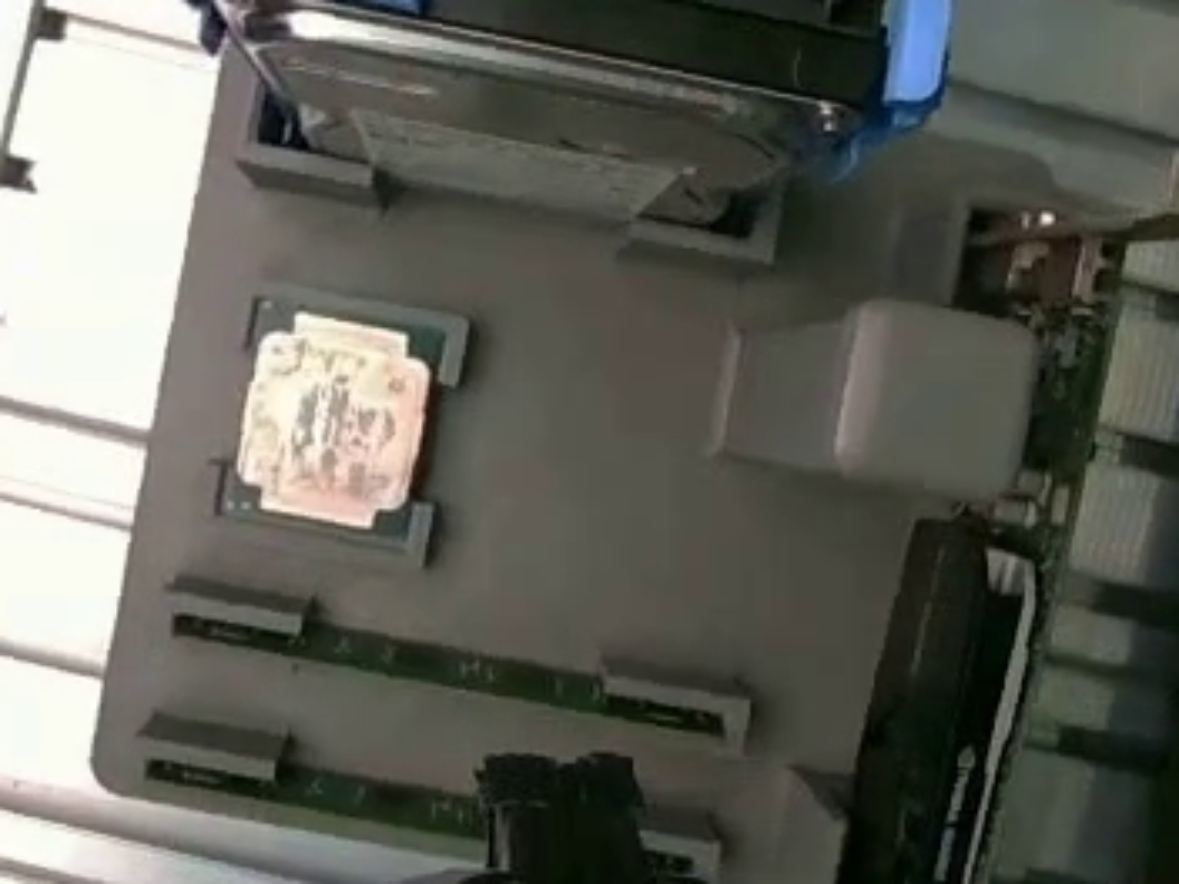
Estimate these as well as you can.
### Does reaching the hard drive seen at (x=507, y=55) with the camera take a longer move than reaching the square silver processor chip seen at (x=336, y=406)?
no

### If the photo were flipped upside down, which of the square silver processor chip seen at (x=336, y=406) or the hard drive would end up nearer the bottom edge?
the hard drive

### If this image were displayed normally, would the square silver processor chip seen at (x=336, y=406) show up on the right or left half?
left

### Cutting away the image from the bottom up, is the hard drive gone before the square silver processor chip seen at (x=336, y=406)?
no

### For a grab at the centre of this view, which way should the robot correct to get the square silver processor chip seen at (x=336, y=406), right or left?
left

